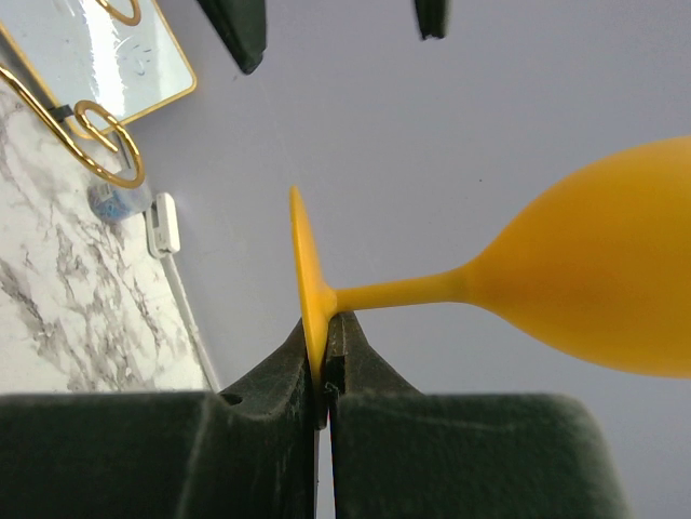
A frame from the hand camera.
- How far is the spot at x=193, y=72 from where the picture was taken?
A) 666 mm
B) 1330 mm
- A
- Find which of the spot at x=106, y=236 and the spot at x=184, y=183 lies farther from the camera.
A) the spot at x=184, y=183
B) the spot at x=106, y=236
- A
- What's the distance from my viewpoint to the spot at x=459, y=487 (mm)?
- 30 mm
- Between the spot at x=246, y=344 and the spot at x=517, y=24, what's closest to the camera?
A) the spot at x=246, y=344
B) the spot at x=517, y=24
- B
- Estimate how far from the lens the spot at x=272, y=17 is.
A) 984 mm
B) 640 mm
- B
